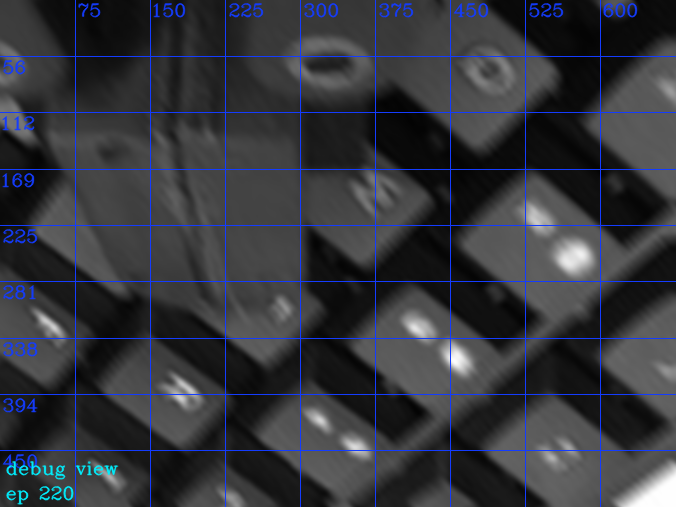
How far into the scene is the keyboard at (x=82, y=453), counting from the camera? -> Roughly 13.8 cm.
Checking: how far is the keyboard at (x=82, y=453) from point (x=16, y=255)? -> Roughly 3.0 cm.
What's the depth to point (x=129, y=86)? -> Roughly 7.1 cm.
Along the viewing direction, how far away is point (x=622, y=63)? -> Roughly 10.4 cm.
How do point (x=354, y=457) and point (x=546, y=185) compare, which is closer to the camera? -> Point (x=546, y=185).
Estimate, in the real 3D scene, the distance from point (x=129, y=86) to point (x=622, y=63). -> Roughly 5.5 cm.
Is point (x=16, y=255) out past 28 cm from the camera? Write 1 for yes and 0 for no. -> 0
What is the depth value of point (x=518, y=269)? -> Roughly 11.6 cm.
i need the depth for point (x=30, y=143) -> Roughly 11.8 cm.
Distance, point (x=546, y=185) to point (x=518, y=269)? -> Roughly 1.1 cm.
